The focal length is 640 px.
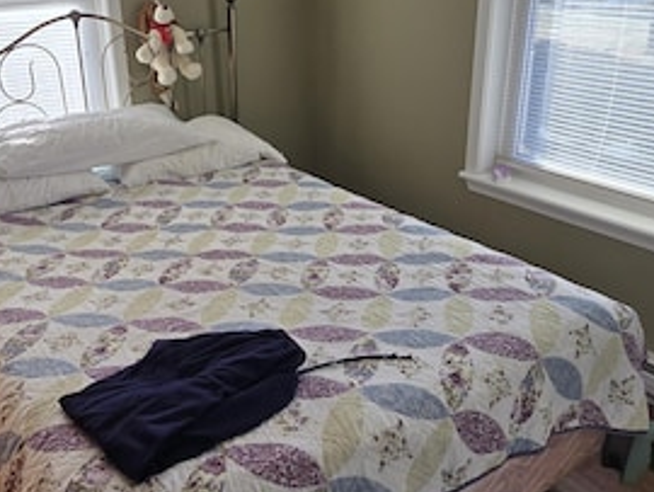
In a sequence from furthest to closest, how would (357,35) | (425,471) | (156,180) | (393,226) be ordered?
(357,35) > (156,180) > (393,226) > (425,471)

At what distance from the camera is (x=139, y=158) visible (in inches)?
93.9

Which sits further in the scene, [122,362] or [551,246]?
[551,246]

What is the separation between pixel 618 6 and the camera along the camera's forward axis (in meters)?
2.13

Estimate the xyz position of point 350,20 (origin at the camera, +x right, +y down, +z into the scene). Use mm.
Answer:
(94, -1074, 2988)

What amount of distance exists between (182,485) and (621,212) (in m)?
1.82

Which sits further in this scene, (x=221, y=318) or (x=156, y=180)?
(x=156, y=180)

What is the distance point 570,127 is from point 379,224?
868mm

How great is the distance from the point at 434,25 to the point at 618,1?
0.71 meters

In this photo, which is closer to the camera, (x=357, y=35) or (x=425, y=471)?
(x=425, y=471)

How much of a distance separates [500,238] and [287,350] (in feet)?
5.08

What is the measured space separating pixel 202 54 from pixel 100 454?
2219mm

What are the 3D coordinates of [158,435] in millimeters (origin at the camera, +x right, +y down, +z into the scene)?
(-290, 316, 1073)

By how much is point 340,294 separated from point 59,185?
3.92ft

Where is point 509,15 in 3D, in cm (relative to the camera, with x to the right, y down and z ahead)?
(66, -85, 239)

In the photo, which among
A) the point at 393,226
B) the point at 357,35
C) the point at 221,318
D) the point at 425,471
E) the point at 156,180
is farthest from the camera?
the point at 357,35

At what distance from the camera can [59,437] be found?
1131mm

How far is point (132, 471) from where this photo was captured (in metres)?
1.03

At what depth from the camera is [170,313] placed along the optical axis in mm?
1547

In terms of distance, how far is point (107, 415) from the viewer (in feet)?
3.74

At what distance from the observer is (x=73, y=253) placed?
6.10 feet

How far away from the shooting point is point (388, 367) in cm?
134

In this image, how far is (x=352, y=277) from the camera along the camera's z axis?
171 centimetres
